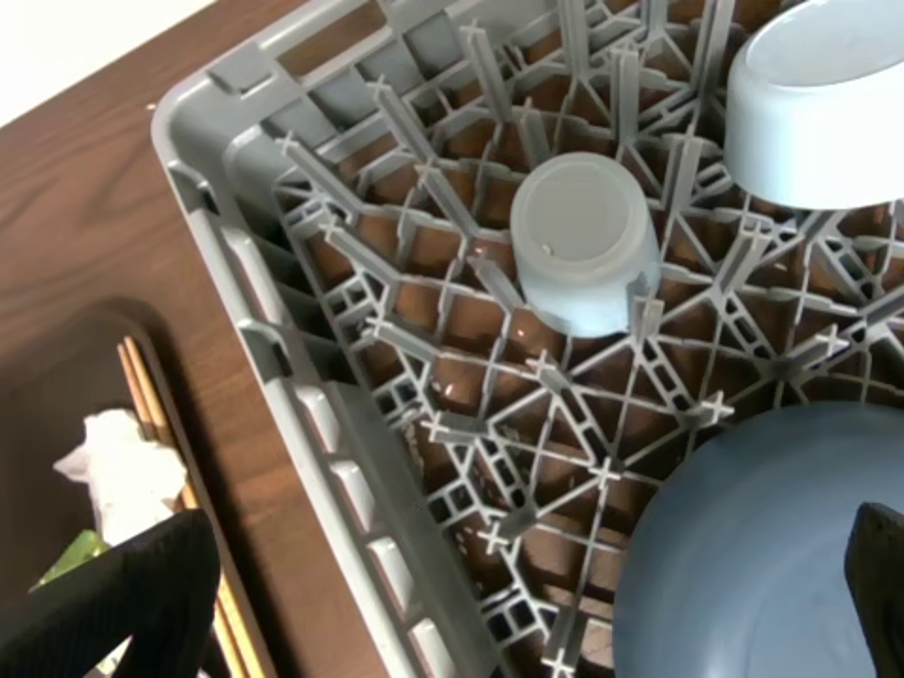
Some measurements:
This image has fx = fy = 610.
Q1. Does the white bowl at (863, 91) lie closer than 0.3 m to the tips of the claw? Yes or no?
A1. Yes.

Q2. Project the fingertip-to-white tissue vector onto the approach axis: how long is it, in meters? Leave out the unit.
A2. 0.22

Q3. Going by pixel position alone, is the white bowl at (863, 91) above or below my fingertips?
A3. Above.

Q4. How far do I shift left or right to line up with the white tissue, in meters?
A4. 0.24 to the left

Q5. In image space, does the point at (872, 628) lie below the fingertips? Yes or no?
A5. Yes.

